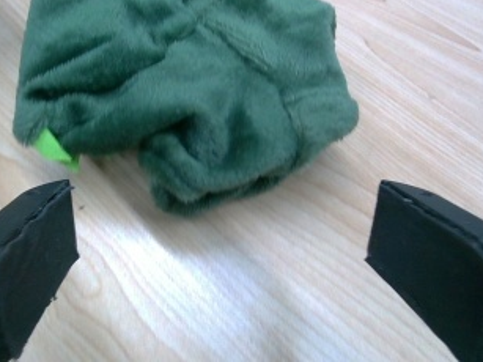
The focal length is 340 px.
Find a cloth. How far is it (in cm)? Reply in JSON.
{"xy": [188, 73], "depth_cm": 13.8}
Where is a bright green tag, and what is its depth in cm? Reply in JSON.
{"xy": [46, 145], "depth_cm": 14.2}
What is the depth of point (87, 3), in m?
0.150
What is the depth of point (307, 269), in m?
0.152
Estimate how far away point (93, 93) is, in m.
0.144
